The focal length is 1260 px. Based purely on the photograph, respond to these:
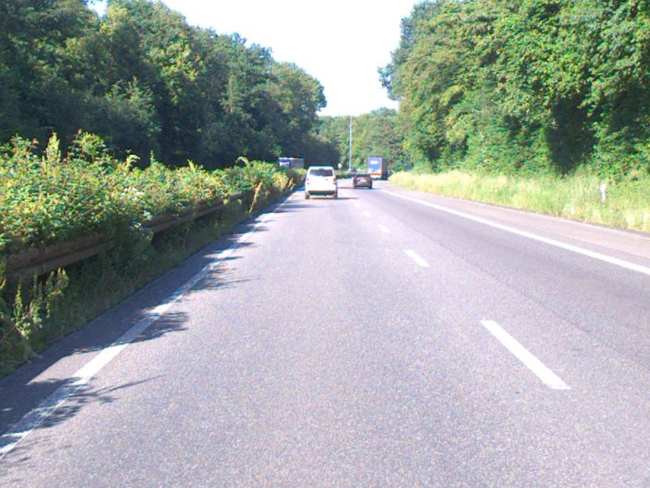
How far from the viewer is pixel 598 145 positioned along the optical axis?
2123 inches

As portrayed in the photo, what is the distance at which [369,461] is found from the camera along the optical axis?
668 cm

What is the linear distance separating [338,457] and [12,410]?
7.67ft

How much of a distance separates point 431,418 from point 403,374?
5.06 feet

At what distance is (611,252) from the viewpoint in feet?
77.4

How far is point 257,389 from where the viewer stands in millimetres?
8884

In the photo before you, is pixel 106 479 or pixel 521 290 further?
pixel 521 290

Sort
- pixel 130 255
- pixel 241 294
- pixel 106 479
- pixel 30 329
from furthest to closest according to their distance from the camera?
1. pixel 130 255
2. pixel 241 294
3. pixel 30 329
4. pixel 106 479

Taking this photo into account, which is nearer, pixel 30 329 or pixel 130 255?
pixel 30 329

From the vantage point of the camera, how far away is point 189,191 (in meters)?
25.7

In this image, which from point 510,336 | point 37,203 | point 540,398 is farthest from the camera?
point 37,203

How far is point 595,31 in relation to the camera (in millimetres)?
42739

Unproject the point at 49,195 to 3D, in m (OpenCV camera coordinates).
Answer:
(-2.82, -0.48, 12.99)

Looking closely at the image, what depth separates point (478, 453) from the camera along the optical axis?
6849mm

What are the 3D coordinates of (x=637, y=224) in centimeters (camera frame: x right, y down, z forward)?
(840, -49, 3368)

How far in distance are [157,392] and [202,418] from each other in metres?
1.02

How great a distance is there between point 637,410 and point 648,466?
150 centimetres

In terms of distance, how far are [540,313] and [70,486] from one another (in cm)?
834

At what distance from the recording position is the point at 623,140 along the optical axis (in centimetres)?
4938

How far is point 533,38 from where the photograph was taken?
170 ft

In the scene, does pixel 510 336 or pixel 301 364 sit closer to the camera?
pixel 301 364

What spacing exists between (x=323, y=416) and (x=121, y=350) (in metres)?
3.19

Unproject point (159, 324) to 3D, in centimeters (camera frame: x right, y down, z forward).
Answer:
(-163, 75, 1256)
